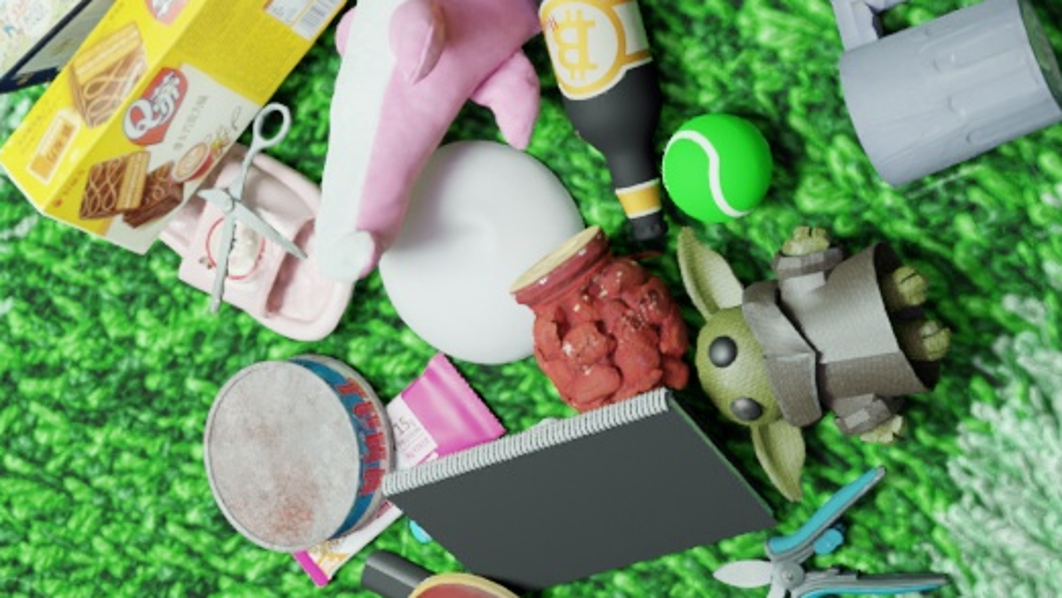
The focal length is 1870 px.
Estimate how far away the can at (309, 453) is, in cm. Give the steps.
Endpoints: (299, 355), (299, 552)
Real size ~ 13.4 cm
Size in pixels = 552 - 355 = 197 px
Depth = focal length * real size / size in pixels = 1870 * 13.4 / 197 = 127.2 cm
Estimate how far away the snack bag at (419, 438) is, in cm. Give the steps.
Endpoints: (295, 559), (484, 401)
Real size ~ 17.0 cm
Size in pixels = sqrt((484 - 295)**2 + (559 - 401)**2) = 246 px
Depth = focal length * real size / size in pixels = 1870 * 17.0 / 246 = 129.2 cm
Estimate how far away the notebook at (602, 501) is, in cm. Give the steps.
Endpoints: (384, 483), (774, 523)
Real size ~ 24.7 cm
Size in pixels = sqrt((774 - 384)**2 + (523 - 483)**2) = 392 px
Depth = focal length * real size / size in pixels = 1870 * 24.7 / 392 = 117.8 cm
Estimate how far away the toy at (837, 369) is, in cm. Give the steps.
Endpoints: (801, 225), (801, 499)
Real size ~ 16.2 cm
Size in pixels = 499 - 225 = 274 px
Depth = focal length * real size / size in pixels = 1870 * 16.2 / 274 = 110.6 cm
